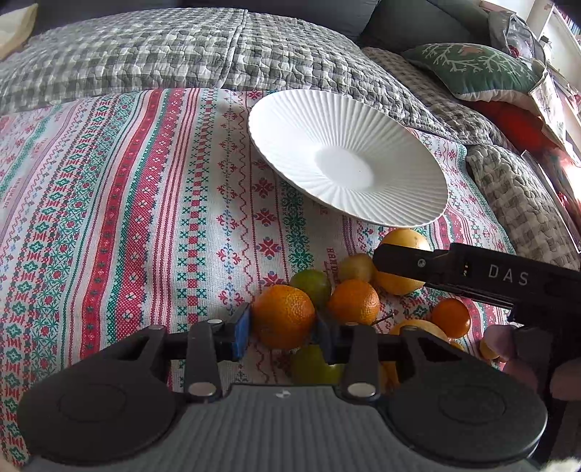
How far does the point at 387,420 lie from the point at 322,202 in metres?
0.150

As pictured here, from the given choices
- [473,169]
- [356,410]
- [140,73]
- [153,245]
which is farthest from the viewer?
[473,169]

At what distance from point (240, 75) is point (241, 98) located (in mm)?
41

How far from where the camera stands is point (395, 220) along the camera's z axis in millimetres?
198

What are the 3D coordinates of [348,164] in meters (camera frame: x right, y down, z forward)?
(0.070, -0.089, 0.272)

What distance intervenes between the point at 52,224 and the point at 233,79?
0.277 m

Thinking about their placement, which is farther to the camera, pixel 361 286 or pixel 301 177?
pixel 301 177

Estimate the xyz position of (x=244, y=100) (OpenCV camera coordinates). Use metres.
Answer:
(-0.048, -0.184, 0.298)

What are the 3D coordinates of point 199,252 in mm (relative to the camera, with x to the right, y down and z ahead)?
(-55, 2, 175)

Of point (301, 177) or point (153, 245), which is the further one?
point (301, 177)

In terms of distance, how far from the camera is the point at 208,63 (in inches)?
11.03

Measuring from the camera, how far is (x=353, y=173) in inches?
10.51

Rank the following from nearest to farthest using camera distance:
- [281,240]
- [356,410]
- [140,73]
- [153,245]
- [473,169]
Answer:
[356,410] < [153,245] < [281,240] < [140,73] < [473,169]

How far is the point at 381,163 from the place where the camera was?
0.279 m

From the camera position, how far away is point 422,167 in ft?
0.865

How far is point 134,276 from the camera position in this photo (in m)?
0.159

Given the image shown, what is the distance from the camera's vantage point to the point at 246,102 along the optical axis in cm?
29.7

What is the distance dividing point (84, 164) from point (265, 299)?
216 millimetres

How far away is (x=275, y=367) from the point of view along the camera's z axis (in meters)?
0.150

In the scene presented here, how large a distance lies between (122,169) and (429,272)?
0.795ft

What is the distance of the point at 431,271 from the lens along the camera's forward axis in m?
0.127

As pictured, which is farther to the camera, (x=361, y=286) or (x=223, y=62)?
(x=223, y=62)

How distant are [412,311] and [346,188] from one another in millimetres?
128
